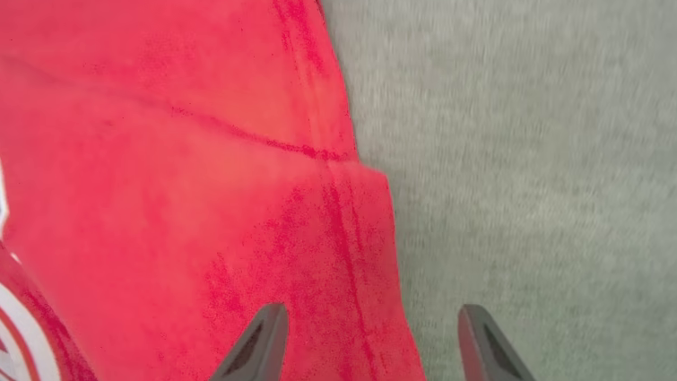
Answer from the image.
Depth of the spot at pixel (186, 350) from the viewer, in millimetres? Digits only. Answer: 167
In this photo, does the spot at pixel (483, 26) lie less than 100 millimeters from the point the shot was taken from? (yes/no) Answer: No.
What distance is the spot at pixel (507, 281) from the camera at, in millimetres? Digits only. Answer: 152
